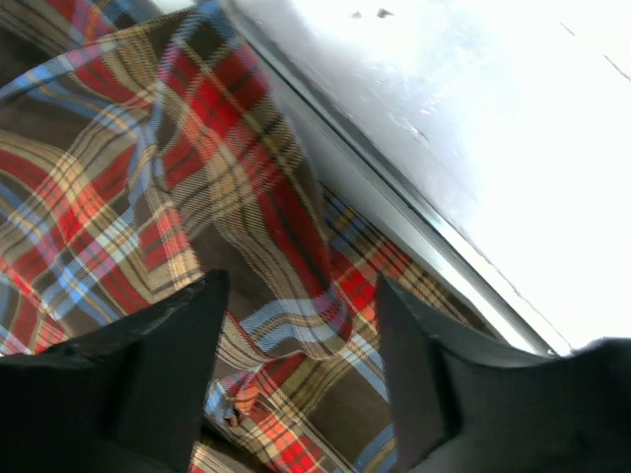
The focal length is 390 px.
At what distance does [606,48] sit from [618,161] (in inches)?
1.79

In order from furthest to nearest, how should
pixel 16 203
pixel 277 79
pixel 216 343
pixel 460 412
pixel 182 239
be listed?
pixel 16 203 > pixel 277 79 > pixel 182 239 > pixel 216 343 > pixel 460 412

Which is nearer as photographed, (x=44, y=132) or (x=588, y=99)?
(x=588, y=99)

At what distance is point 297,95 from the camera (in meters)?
0.195

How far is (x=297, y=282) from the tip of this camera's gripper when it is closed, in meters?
0.004

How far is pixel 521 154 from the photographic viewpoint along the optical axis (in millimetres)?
172

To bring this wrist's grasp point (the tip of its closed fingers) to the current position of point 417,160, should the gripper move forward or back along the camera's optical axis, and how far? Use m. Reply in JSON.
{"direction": "forward", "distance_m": 0.037}

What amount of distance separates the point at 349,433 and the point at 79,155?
23.1 cm

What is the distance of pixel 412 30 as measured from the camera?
169 mm

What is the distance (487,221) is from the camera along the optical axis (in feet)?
0.609

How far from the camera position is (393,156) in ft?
0.622

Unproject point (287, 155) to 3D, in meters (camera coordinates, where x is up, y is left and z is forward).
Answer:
(0.031, 0.010, 0.140)

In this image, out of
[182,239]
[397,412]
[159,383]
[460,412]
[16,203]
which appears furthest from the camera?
[16,203]

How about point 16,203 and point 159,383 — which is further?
point 16,203

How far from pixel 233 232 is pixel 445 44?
0.122 m

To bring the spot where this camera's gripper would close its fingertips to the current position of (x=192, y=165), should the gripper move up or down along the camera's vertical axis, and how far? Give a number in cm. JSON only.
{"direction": "up", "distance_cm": 4.7}

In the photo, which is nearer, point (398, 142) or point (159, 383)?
point (159, 383)

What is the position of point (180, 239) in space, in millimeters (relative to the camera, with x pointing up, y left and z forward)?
(0, 59, 171)

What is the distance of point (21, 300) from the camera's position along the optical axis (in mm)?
303

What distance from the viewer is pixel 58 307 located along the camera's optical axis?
0.263 metres

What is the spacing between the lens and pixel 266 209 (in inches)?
5.76

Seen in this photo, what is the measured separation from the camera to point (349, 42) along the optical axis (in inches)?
7.01

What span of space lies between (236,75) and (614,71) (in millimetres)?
148

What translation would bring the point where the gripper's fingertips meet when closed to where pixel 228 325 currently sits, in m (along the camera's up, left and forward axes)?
(-0.022, 0.033, 0.025)

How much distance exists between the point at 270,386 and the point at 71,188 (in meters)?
0.169

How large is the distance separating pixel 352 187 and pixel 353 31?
0.073 meters

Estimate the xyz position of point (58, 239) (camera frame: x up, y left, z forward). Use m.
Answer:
(0.000, 0.163, 0.244)
